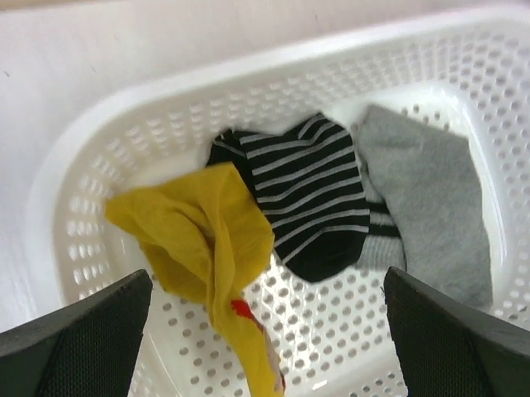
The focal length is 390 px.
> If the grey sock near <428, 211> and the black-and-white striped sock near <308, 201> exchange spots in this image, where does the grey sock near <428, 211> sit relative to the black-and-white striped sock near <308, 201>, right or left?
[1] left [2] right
1
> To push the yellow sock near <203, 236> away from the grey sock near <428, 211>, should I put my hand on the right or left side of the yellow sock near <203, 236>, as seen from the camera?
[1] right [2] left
1
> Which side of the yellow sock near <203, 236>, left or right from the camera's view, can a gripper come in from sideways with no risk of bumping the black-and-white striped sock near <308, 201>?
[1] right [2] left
2
